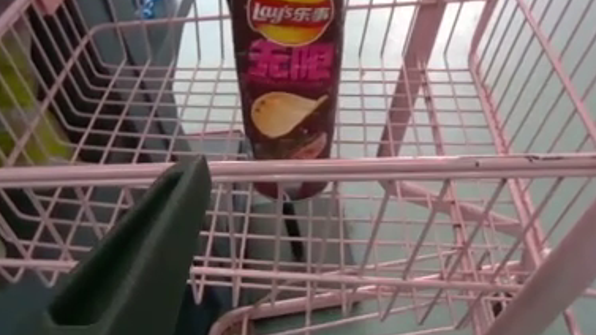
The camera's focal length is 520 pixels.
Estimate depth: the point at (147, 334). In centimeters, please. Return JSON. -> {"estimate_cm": 9.4}
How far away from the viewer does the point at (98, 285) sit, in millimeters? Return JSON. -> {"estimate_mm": 94}
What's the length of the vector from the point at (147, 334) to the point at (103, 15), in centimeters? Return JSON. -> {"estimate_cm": 52.3}
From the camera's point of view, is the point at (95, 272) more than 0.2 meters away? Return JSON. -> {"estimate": false}
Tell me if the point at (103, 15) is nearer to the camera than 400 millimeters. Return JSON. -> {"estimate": false}
